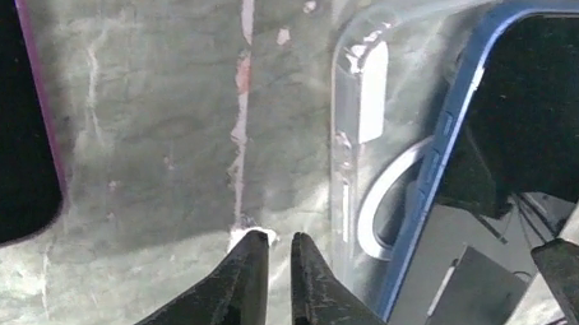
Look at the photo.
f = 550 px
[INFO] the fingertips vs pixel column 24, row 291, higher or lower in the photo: higher
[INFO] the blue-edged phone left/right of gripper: right
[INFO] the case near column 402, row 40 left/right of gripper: right
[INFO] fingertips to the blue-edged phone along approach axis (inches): 1.3
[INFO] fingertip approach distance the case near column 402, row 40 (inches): 1.4
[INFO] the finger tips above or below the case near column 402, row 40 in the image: below
